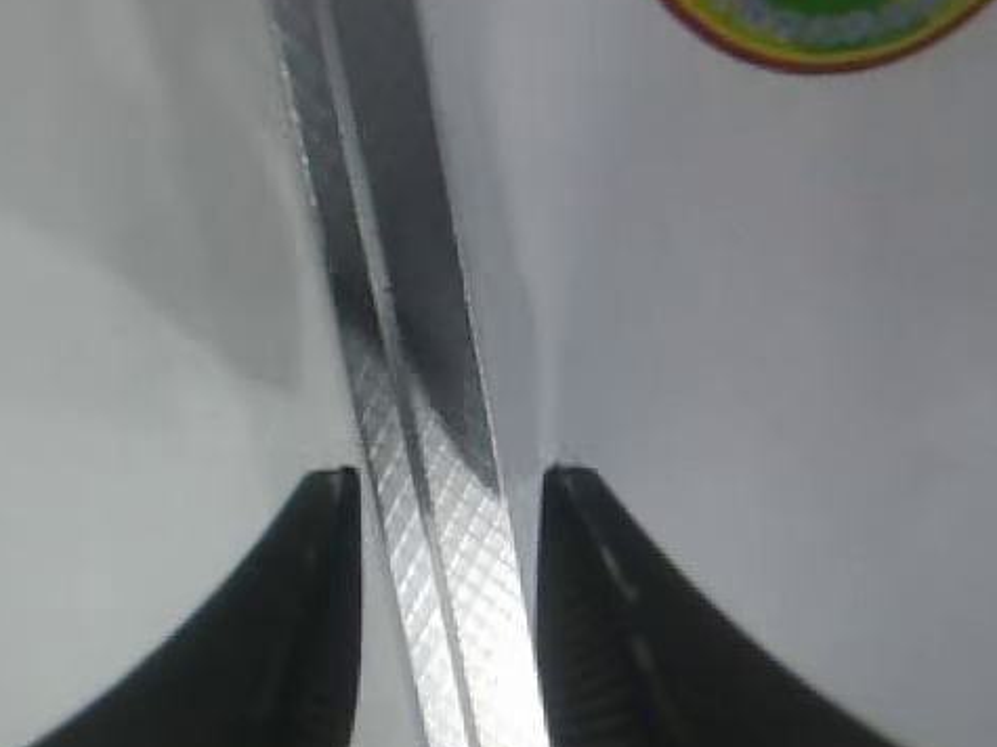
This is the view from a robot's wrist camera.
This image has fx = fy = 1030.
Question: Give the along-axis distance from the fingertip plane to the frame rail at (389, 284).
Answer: 20 mm.

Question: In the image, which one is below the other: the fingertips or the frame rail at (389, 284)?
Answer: The fingertips.

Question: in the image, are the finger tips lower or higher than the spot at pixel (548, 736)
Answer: Higher.

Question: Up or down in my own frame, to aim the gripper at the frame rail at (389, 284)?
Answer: Up.

